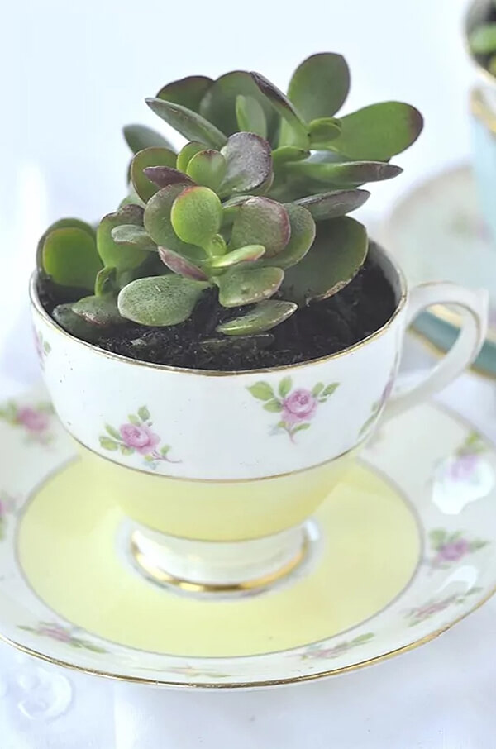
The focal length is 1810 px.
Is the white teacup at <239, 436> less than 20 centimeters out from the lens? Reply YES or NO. NO
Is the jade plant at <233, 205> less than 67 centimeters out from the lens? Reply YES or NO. YES
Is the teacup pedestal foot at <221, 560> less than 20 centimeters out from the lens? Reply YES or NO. NO
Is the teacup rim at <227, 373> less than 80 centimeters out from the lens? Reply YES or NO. YES
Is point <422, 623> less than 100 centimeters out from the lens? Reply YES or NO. YES
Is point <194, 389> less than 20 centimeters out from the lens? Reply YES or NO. NO
